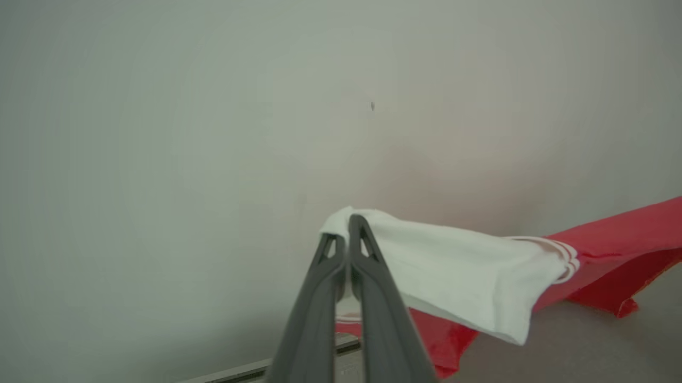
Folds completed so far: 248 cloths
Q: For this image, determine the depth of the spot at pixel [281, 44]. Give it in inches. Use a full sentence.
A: Seen from the camera, the spot at pixel [281, 44] lies at a depth of 9.3 inches.
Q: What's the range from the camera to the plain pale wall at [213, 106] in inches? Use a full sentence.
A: The estimated depth of the plain pale wall at [213, 106] from the camera is 8.8 inches.
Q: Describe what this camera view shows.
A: A gripper with dark, tapered fingers reaches up from the bottom of the view, with a white cloth at its tips. A red cloth lies behind the white one and stretches off to the right. Most of the background is a plain, pale surface with a small dark mark on it.
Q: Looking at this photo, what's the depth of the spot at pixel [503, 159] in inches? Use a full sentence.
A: Seen from the camera, the spot at pixel [503, 159] lies at a depth of 11.4 inches.
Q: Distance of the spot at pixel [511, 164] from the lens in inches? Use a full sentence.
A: The spot at pixel [511, 164] lies at roughly 11.6 inches from the camera.
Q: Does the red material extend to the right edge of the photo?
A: Yes, the red material runs out to the right edge.
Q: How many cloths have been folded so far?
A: So far, 248 cloths have been folded.
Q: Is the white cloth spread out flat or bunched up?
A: The white cloth is loosely folded and bunched up rather than spread out flat.
